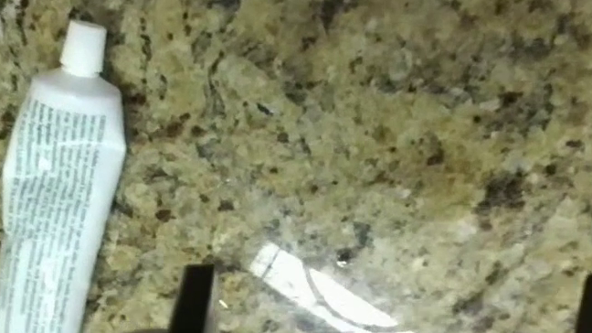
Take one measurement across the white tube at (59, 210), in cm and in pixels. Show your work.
Physical size: about 4.5 cm
Endpoints: (1, 197), (107, 221)
Size in the image = sqrt((107 - 1)^2 + (221 - 197)^2) = 109 px
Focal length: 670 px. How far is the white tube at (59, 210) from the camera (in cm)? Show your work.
Distance from the camera = focal length * physical size / size in the image = 670 * 4.5 / 109 = 27.7 cm
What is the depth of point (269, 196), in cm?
29.0
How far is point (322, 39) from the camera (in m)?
0.276
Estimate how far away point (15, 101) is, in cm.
29.9
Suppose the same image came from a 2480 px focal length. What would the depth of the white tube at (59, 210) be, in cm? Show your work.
Distance from the camera = focal length * physical size / size in the image = 2480 * 4.5 / 109 = 102.4 cm
